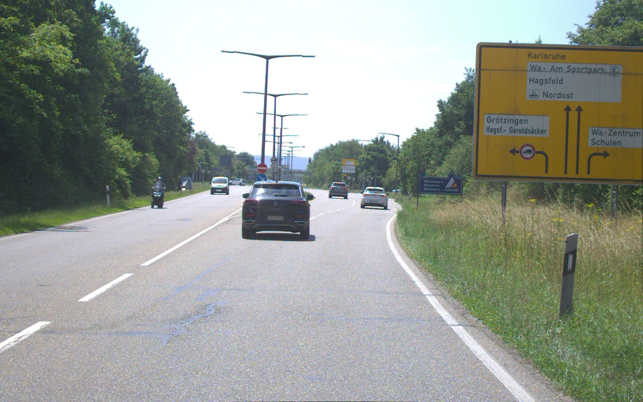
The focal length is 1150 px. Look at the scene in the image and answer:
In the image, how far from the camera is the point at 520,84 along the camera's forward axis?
26259 mm

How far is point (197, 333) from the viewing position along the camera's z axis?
37.8 feet

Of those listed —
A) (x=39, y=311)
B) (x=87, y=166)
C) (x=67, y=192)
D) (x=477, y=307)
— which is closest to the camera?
(x=39, y=311)

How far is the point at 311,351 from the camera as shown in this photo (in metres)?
10.3

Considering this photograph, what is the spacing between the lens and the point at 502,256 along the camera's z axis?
73.9ft

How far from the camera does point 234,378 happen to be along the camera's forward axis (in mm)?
8878

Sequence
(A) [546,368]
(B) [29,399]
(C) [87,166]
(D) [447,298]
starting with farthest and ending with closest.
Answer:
1. (C) [87,166]
2. (D) [447,298]
3. (A) [546,368]
4. (B) [29,399]

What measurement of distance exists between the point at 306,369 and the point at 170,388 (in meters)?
1.40

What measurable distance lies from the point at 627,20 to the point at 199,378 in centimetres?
6916

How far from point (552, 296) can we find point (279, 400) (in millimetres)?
7386

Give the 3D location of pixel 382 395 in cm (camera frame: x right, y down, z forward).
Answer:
(45, 142, 825)

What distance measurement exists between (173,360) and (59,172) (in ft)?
159

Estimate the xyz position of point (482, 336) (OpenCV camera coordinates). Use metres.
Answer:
(1.65, 1.40, 11.60)

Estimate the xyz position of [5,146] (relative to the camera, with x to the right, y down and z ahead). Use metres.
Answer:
(-14.48, -2.32, 52.90)

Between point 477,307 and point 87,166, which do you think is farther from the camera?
point 87,166

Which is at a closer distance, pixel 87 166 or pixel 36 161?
pixel 36 161

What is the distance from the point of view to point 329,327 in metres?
12.0

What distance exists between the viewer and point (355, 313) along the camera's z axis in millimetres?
13588

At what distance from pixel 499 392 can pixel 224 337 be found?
3.65 metres

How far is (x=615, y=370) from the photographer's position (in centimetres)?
834

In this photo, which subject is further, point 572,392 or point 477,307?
point 477,307

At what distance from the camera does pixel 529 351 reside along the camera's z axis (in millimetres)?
10281

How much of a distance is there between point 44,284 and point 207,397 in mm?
8930
